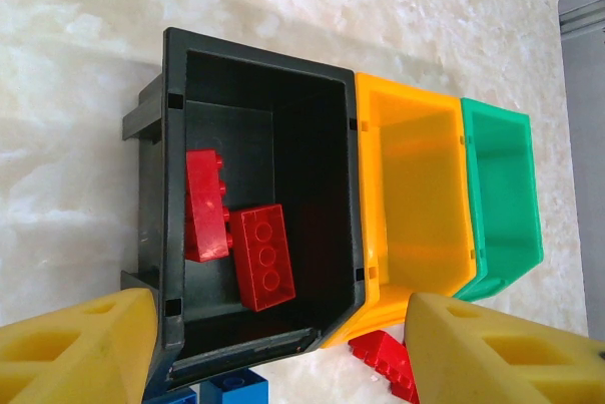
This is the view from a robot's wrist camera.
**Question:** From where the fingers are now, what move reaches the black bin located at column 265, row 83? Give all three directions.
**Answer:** 0.9 centimetres left, 1.3 centimetres up, 16.3 centimetres forward

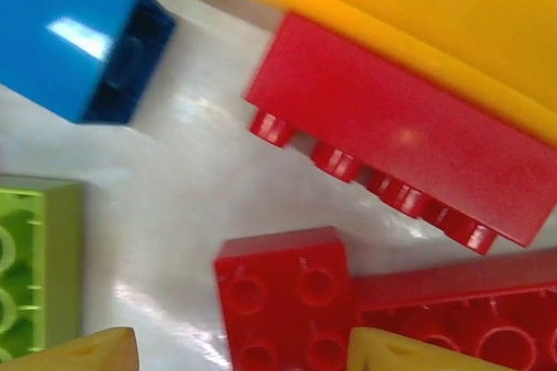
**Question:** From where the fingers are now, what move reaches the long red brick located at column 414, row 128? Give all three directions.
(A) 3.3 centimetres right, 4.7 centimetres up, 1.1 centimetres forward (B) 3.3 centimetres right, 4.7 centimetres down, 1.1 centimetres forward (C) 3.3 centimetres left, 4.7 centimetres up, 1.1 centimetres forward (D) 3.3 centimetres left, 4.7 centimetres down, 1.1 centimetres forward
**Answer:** (A)

